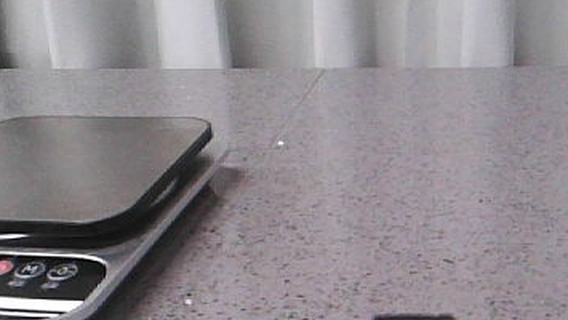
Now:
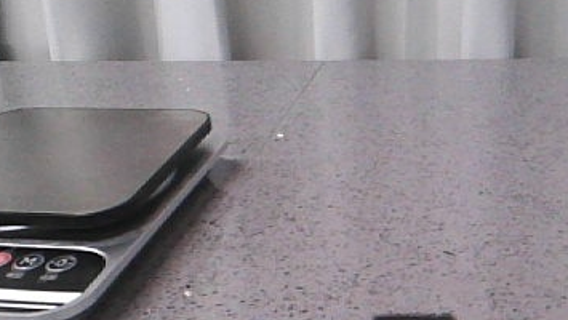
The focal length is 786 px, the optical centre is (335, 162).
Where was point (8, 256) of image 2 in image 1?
[10, 265]
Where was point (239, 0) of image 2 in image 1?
[239, 8]
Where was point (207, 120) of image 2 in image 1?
[208, 128]
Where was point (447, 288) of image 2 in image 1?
[447, 297]
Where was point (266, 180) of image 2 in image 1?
[267, 188]
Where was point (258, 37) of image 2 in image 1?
[259, 44]
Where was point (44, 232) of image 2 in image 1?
[45, 241]
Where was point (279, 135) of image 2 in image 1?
[279, 143]
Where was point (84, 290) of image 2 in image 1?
[85, 298]
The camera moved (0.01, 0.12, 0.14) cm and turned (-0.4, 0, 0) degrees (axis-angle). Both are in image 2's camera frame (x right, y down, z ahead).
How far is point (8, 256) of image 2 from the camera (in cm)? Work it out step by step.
Match in image 1: (10, 265)
Lens distortion: small
With the camera's turn undone = (10, 265) rotated by (0.4, 0, 0) degrees = (10, 259)
Parallax in y = 259 - 256 = 3 px, too small to triangulate
Depth ~ 34.0 cm
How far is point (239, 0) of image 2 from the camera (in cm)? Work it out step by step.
Match in image 1: (239, 8)
Lens distortion: small
With the camera's turn undone = (239, 8) rotated by (0.4, 0, 0) degrees = (239, 2)
Parallax in y = 2 - 0 = 2 px, too small to triangulate
Depth ~ 76.4 cm
